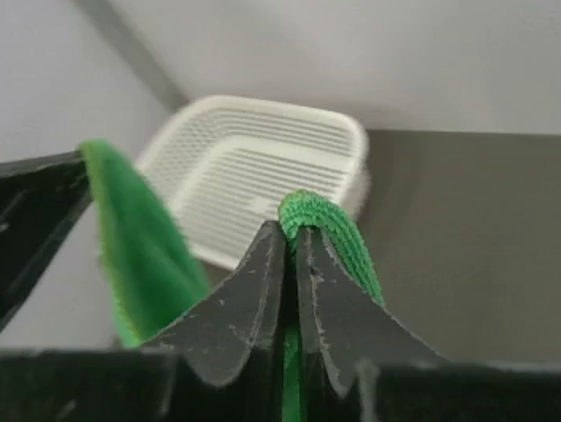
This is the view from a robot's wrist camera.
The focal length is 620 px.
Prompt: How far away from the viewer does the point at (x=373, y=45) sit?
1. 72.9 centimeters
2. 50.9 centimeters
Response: 1

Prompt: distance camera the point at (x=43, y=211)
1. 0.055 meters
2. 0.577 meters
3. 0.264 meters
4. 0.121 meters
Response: 3

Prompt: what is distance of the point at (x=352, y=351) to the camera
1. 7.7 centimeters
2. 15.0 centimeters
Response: 1

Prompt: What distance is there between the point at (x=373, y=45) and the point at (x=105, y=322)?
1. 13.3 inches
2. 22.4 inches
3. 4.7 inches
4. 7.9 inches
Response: 2

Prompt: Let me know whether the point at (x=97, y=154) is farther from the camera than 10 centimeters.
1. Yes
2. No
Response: 1

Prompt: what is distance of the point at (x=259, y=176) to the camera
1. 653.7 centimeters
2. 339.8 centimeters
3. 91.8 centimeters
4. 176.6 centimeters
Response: 3

